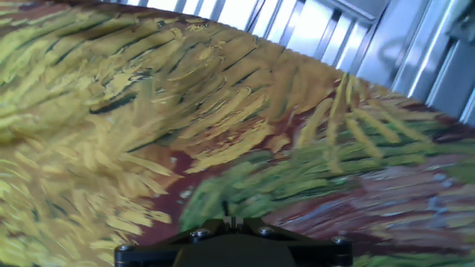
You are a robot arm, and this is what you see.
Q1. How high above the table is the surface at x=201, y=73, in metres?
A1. It's 0.00 m up.

